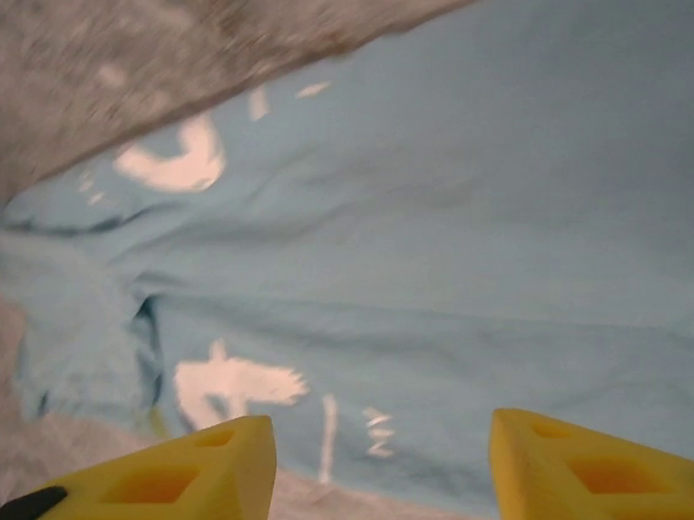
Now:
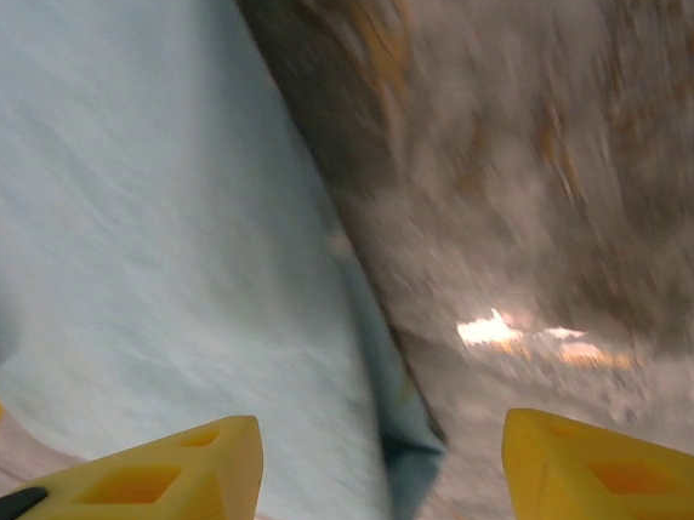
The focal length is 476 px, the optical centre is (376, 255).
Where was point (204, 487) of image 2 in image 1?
on the gripper
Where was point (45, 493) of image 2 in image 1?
on the gripper
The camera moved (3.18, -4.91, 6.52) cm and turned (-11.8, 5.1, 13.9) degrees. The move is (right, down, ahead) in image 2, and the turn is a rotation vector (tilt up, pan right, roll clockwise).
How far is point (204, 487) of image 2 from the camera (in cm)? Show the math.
Same point in image 1: it moves with the camera, so can't triangulate
Depth: about 6.7 cm
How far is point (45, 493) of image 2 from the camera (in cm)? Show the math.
Same point in image 1: it moves with the camera, so can't triangulate
Depth: about 6.4 cm
